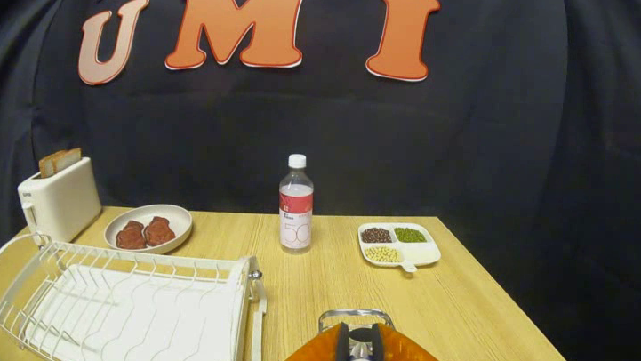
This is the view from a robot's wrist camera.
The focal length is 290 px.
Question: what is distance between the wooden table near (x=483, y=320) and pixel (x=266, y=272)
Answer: 35.0 centimeters

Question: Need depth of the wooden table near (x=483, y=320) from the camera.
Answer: 32.2 centimeters

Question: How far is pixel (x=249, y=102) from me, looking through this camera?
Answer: 65.5 centimeters

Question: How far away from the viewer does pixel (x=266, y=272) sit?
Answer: 44.8 centimeters

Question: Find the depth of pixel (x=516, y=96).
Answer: 62.0 centimeters

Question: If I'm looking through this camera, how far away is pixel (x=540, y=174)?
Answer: 65.4 centimeters

